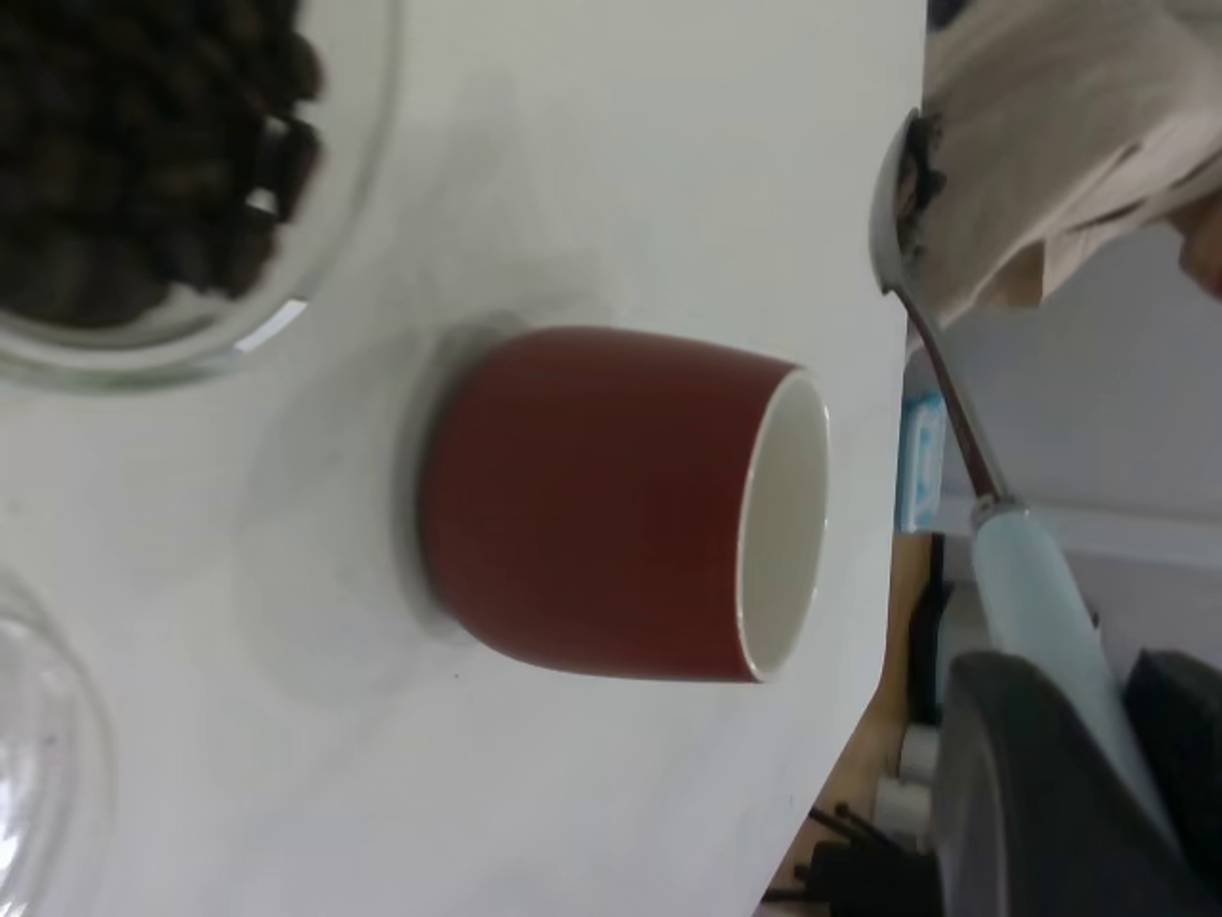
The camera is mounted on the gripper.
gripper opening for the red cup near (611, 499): 115 millimetres
